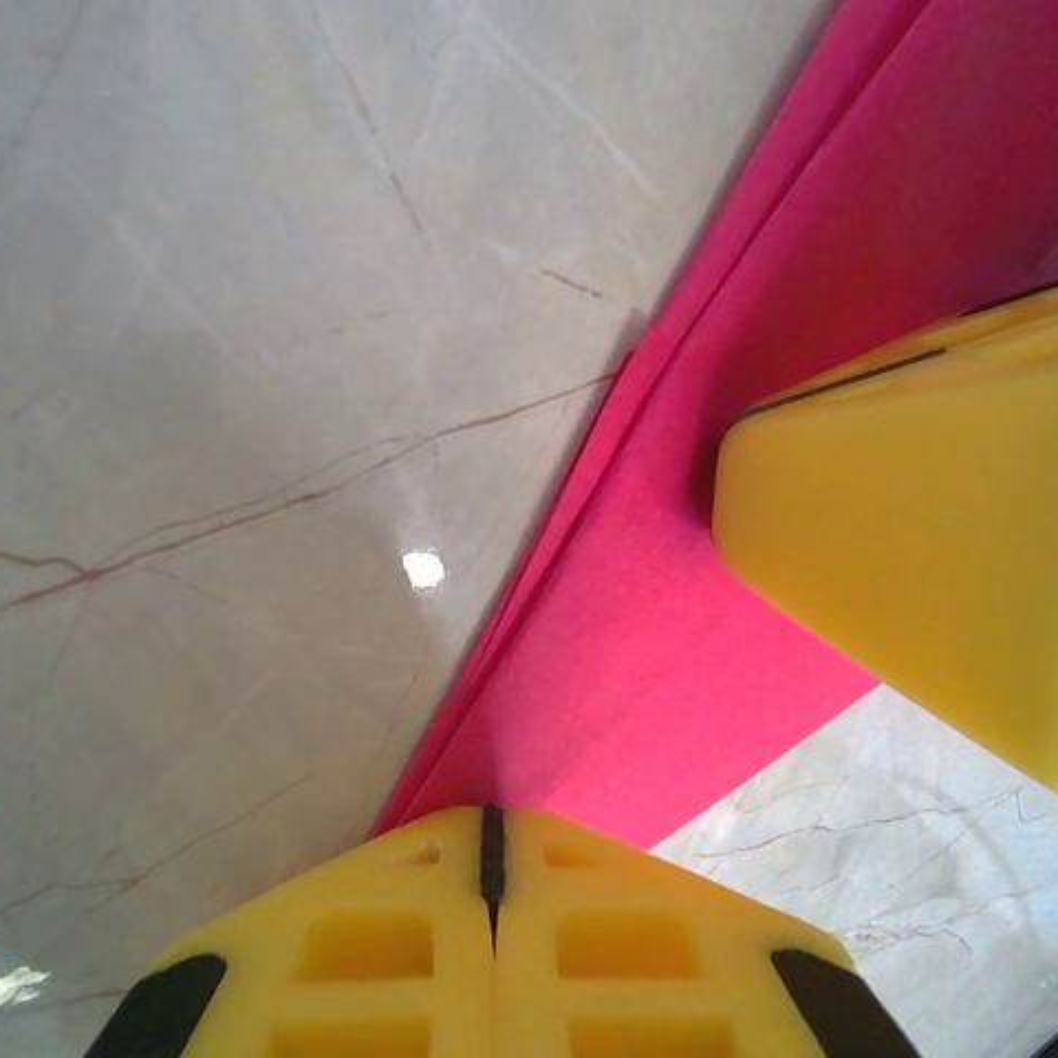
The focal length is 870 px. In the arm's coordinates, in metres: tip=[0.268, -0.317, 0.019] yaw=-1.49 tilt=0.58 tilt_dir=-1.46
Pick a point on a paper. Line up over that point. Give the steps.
Paper: at (966, 153)
Going straight down, the gripper lands at: (477, 841)
Error right in the image ≈ 0.062 m
Error up in the image ≈ 0.069 m
Image right, in the arm's axes = (cos(yaw), sin(yaw)) = (cos(-1.49), sin(-1.49)) = (0.081, -0.997)
Image up, in the arm's axes = (-sin(yaw), cos(yaw)) = (0.997, 0.081)
Move = error right × image right + error up × image up = 0.062 × (0.081, -0.997) + 0.069 × (0.997, 0.081) = (0.074, -0.056) m
Goal = tip + move = (0.268, -0.317) + (0.074, -0.056) = (0.342, -0.373) m
Length of the move = √(0.074² + (-0.056)²) = 0.093 m
Lined up before moving (within 0.02 m)? 0.093 ≥ 0.02, so no
